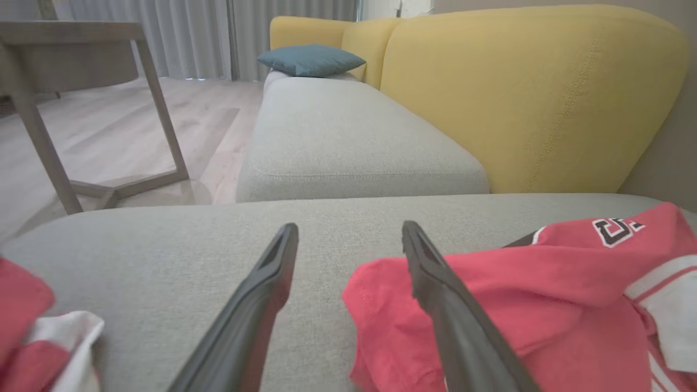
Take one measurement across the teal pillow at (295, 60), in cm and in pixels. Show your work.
Real size: about 63.6 cm
Edge pixels: (258, 60), (364, 60)
Size in pixels = 364 - 258 = 106 px
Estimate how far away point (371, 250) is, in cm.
26.8
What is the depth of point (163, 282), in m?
0.22
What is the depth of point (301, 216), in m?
0.33
